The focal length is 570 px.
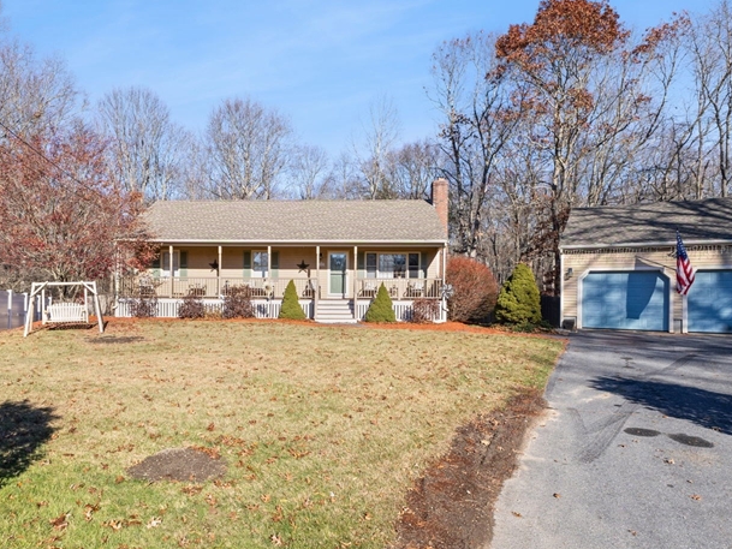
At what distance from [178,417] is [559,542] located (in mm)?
4745

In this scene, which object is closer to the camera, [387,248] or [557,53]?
[387,248]

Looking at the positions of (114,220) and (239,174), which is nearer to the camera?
(114,220)

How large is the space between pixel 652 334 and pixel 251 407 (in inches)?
651

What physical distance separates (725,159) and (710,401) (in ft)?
94.4

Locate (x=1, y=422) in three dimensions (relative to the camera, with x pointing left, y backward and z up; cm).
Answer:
(445, -653, -181)

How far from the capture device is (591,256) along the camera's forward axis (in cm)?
2182

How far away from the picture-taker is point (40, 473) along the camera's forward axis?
16.5 ft

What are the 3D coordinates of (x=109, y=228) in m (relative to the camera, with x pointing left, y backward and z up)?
(8.46, -18.15, 1.49)

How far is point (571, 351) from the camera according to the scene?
15.2 m

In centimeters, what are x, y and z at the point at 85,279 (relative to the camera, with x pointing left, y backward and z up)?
(937, -1827, -17)

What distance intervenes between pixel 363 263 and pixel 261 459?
1867cm

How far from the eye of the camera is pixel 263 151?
41.6 metres

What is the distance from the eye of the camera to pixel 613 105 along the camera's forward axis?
32.0 meters

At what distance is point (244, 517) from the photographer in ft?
15.0

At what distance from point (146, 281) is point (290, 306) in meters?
5.74

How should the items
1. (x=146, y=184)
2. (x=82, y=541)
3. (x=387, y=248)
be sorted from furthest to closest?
(x=146, y=184) > (x=387, y=248) > (x=82, y=541)

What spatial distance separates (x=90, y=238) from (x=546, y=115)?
23.7 m

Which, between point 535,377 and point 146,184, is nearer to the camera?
point 535,377

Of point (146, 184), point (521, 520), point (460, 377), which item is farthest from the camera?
point (146, 184)

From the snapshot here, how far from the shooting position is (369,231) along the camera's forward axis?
23522 millimetres

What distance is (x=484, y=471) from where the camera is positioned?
6179 millimetres

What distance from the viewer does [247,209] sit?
25.9 metres
